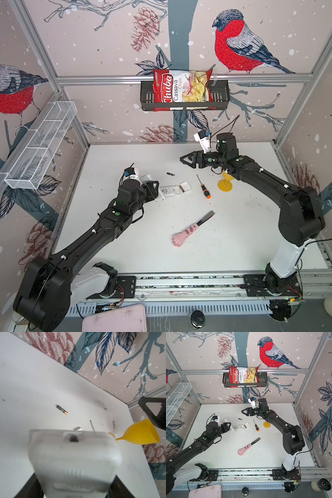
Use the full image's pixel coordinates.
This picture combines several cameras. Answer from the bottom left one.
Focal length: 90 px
Q1. Which is closer to the camera if you compare the spot at (144, 381) and the screwdriver at (91, 425)? Tell me briefly.
A1. The screwdriver at (91, 425), it seems.

Q2. How far is the spot at (140, 465) beyond the spot at (8, 486) as seen from the camera? Tell me briefly.
A2. 15.1 inches farther.

Q3. Depth to the spot at (109, 388), please. Answer in a sentence.
A3. The camera is 26.8 inches from the spot at (109, 388).

Q4. Checking: how far is the spot at (35, 425) from my camera right now? Answer in a sentence.
A4. The depth is 9.7 inches.

Q5. how far the spot at (29, 356) from the screwdriver at (91, 425)
Answer in a sentence.
A5. It's about 13.8 inches.

Q6. Guess how far the spot at (29, 356) is from the lens. Answer in a sentence.
A6. I'd say 12.7 inches.

Q7. Estimate the camera's range to the spot at (86, 408). Tell me briefly.
A7. Close to 16.8 inches.

